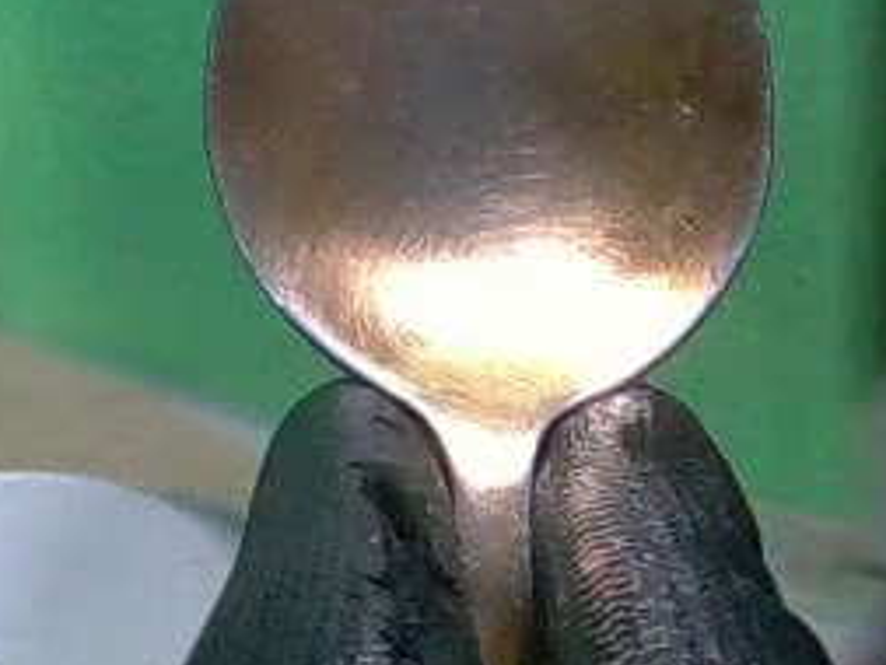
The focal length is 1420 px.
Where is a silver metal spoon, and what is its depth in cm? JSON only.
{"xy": [488, 29], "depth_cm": 10.7}
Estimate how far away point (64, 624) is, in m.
0.282
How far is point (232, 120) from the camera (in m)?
0.109
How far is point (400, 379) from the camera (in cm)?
10.3
